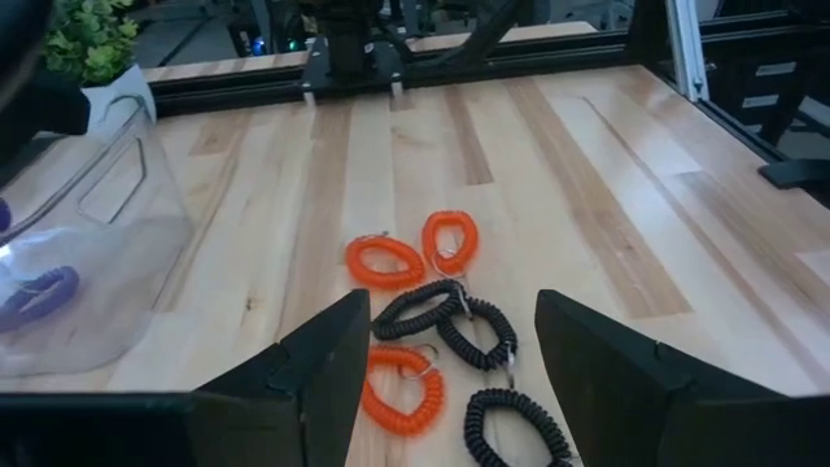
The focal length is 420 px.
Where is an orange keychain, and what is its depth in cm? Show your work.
Position in the image: (391, 280)
Endpoints: (346, 263), (422, 263)
Apparent span = 422 - 346 = 76 px
Real span ~ 5.4 cm
Depth = focal length * real span / apparent span = 420 * 5.4 / 76 = 29.8 cm
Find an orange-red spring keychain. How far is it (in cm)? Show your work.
Position in the image: (407, 426)
Endpoints: (402, 348), (402, 435)
Apparent span = 435 - 348 = 87 px
Real span ~ 4.8 cm
Depth = focal length * real span / apparent span = 420 * 4.8 / 87 = 23.2 cm
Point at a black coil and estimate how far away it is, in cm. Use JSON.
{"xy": [391, 330], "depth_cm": 25.4}
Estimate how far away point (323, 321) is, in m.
0.085
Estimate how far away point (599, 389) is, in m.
0.077
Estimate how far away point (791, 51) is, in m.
0.530
